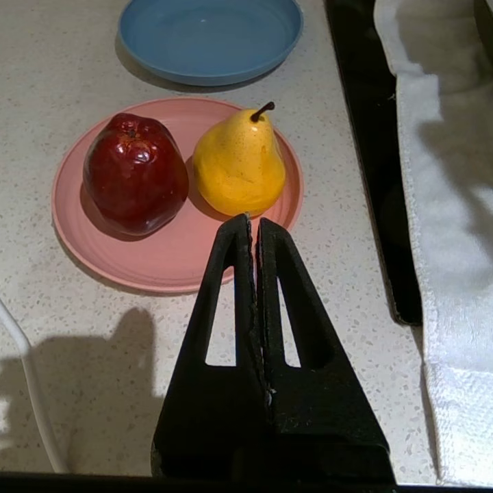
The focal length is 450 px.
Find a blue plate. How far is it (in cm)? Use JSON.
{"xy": [201, 42], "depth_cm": 49.8}
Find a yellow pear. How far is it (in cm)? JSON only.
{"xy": [238, 159], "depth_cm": 31.2}
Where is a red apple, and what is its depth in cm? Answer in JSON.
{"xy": [135, 166], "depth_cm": 29.6}
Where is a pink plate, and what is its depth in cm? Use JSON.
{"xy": [156, 262], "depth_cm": 34.4}
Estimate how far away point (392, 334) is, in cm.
31.5
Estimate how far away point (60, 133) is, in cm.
42.7
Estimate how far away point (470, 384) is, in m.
0.29
